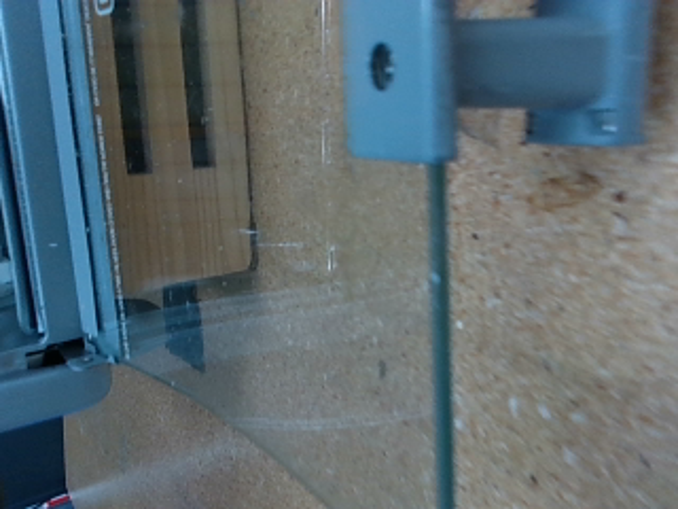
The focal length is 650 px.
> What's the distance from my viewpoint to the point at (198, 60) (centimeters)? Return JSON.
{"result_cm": 24.3}
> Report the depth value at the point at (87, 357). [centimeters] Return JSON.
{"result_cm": 23.3}
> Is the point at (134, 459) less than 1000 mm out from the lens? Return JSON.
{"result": true}
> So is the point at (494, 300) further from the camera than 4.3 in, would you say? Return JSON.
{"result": true}
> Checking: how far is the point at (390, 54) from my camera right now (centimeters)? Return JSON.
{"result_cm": 9.5}
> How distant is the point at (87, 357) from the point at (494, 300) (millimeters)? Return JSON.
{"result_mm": 148}
